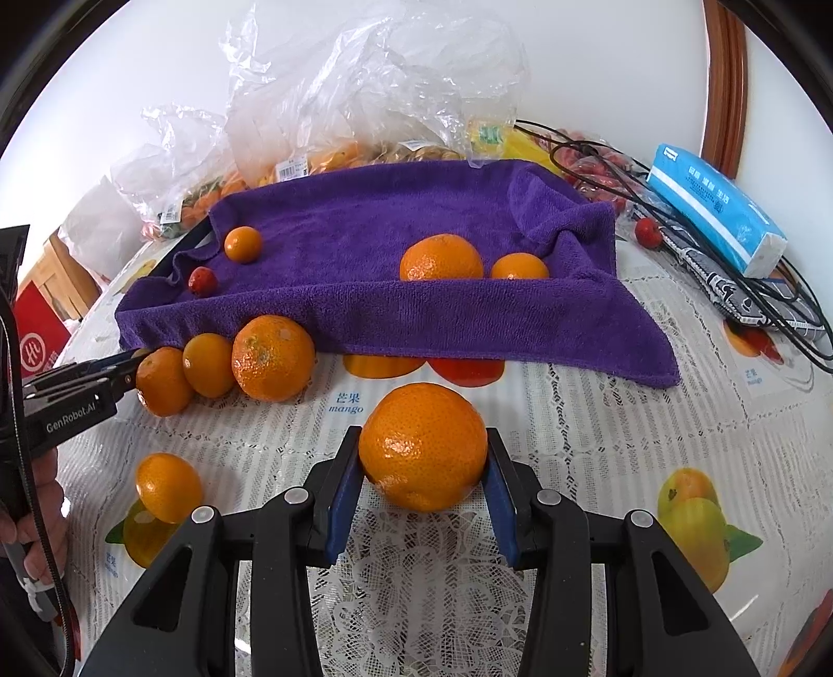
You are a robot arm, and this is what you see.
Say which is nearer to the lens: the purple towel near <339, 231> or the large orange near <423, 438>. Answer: That would be the large orange.
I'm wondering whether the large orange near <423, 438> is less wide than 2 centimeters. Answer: no
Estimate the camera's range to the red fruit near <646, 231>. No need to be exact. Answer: The red fruit near <646, 231> sits about 21 centimeters away.
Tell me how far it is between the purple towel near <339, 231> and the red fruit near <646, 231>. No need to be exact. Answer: It comes to 26 centimeters.
